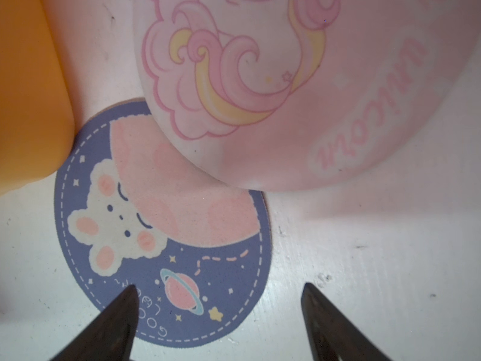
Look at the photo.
Image-frame direction for moving the bunny coaster located at (161,266) into line with the gripper: left or right?
Answer: Right.
In the image, is the unicorn coaster located at (286,94) down or up with respect to the bunny coaster located at (161,266)?
Answer: Up.
With respect to the unicorn coaster located at (286,94), is the bunny coaster located at (161,266) on the right or the left as seen in the photo?
Answer: Left.
